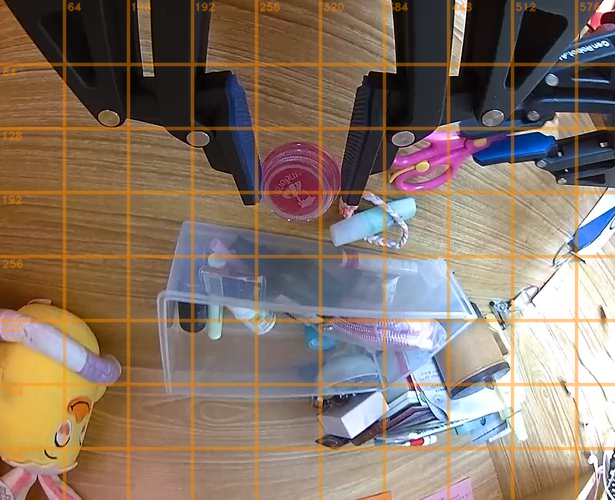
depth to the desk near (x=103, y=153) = 15.4 centimetres
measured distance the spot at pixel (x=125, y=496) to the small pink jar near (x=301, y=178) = 38.5 centimetres
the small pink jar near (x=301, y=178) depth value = 11.9 centimetres
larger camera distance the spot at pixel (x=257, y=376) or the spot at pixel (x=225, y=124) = the spot at pixel (x=257, y=376)
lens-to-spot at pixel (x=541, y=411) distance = 35.0 centimetres
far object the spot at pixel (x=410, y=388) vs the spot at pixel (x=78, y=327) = the spot at pixel (x=410, y=388)
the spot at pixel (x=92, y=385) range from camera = 21.3 centimetres
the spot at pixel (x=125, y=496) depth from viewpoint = 20.9 centimetres
